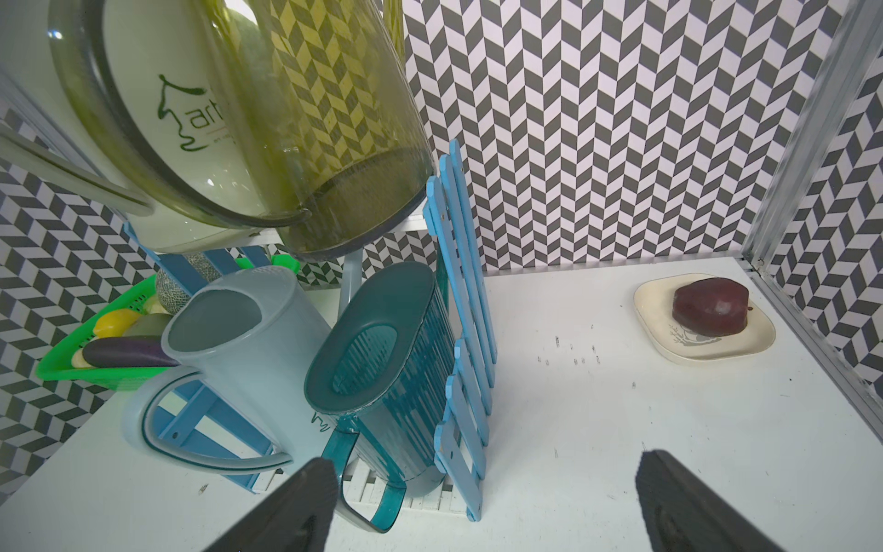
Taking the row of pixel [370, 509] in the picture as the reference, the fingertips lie above it.
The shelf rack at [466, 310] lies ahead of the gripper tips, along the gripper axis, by 0.192 m.
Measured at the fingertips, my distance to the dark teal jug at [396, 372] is 0.147 m.
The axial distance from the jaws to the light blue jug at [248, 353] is 0.129 m.
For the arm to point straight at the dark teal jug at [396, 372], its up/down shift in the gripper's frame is 0.074 m down.
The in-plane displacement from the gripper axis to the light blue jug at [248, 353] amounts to 0.163 m to the left and 0.066 m down.
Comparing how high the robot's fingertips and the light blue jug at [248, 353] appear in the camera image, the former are lower.
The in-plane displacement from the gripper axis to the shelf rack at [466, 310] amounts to 0.009 m to the right and 0.066 m down.
